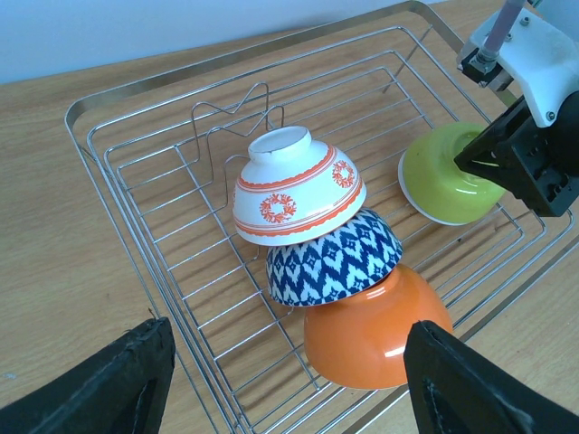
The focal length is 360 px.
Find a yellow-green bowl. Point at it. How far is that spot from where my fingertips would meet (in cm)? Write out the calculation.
Where the fingertips would meet: at (289, 339), depth ≈ 9.5 cm
Yellow-green bowl: at (445, 193), depth ≈ 34.7 cm
Ahead = object depth − fingertip depth = 34.7 − 9.5 = 25.2 cm
Right of the fingertips ≈ 15.6 cm
Down from the fingertips ≈ -5.4 cm
Straight-line distance = √(ahead² + right² + down²) = √(25.2² + 15.6² + (-5.4)²) = 30.1 cm
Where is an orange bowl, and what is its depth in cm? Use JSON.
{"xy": [355, 334], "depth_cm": 23.7}
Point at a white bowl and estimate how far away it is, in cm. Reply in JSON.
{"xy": [300, 189], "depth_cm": 24.7}
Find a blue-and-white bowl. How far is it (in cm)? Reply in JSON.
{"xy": [327, 268], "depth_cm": 24.5}
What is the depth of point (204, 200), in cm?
38.1
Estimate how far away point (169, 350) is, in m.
0.09
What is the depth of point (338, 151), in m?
0.28
